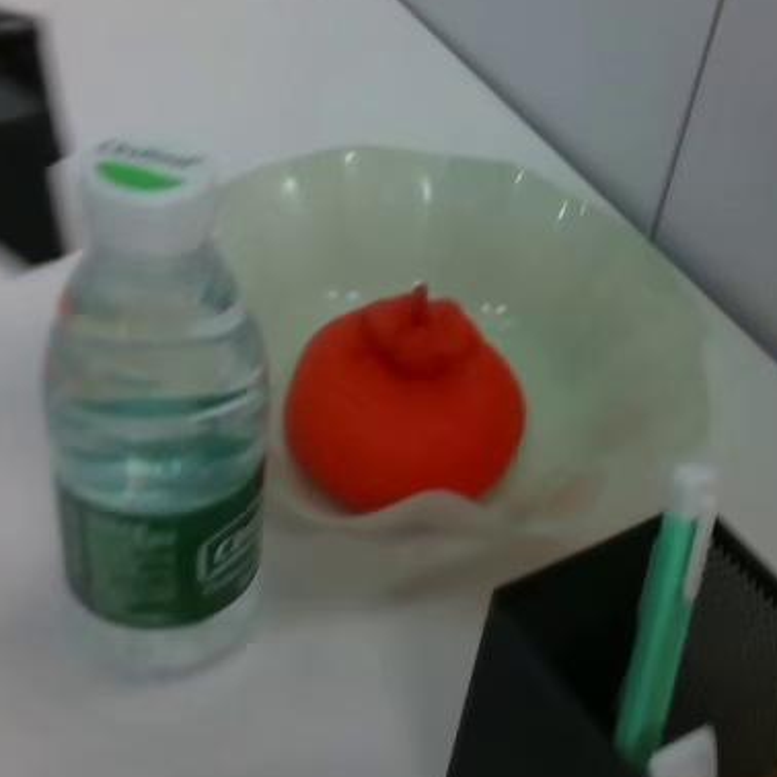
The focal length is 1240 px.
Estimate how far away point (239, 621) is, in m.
0.40
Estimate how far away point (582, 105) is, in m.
0.66
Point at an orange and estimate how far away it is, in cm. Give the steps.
Pixel: (403, 412)
Edges: (290, 454), (510, 368)
Size in the image = √((510 − 290)² + (454 − 368)²) = 236 px
Physical size ≈ 8.5 cm
Distance = focal length × physical size ÷ size in the image = 1240 × 8.5 ÷ 236 = 44.7 cm
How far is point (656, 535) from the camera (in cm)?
33.6
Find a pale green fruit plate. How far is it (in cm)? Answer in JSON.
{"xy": [644, 338], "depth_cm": 51.1}
